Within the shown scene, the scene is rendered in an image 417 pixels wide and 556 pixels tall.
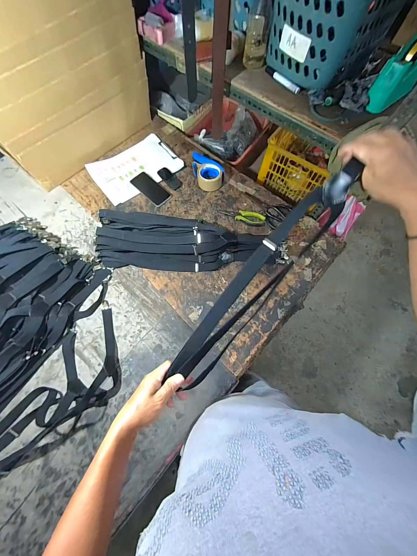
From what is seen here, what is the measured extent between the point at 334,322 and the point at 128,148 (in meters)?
1.49

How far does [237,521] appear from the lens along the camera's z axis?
194mm

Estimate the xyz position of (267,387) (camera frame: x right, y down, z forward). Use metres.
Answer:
(0.168, 0.314, 0.617)

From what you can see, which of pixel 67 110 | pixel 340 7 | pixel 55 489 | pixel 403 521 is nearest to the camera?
pixel 403 521

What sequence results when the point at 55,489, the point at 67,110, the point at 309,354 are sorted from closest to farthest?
the point at 55,489
the point at 67,110
the point at 309,354

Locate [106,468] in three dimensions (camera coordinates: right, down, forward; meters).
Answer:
(-0.149, 0.279, 0.316)

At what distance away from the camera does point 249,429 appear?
28.9cm

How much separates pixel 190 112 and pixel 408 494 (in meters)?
1.29

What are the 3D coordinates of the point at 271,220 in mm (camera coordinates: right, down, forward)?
(231, -210, 790)

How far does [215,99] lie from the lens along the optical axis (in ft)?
2.13

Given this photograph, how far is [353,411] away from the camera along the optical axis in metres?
1.24

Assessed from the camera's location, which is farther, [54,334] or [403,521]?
[54,334]

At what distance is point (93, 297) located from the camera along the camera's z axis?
687 mm

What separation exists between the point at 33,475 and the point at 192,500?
55.1 centimetres

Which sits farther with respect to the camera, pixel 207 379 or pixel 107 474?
pixel 207 379

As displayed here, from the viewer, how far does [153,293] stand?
696 mm

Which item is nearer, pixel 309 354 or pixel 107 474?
pixel 107 474

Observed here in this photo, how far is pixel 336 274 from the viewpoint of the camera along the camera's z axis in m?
1.45

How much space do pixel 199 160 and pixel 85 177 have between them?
18.03 inches

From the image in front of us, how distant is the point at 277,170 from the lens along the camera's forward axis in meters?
0.86

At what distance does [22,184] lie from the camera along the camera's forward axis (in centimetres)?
81.2

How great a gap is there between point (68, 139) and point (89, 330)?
0.65 m

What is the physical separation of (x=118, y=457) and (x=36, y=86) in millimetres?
890
